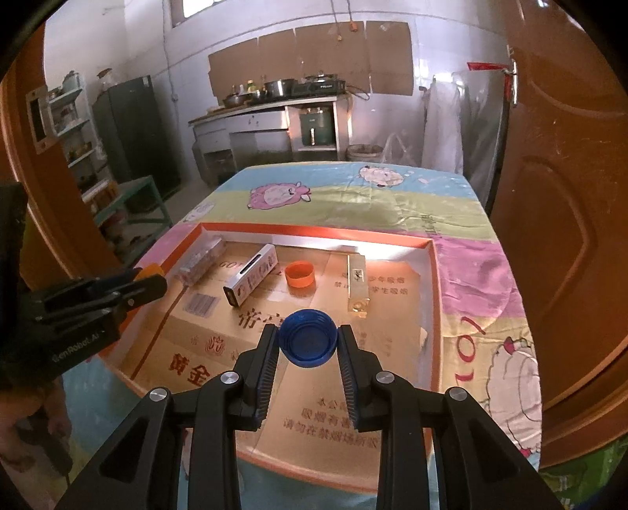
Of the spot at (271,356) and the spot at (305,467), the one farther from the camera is the spot at (305,467).
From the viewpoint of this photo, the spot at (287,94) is 133 cm away.
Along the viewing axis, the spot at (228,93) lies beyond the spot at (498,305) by 154 cm.
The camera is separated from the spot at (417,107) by 143 cm.
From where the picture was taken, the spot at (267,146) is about 177 cm away.
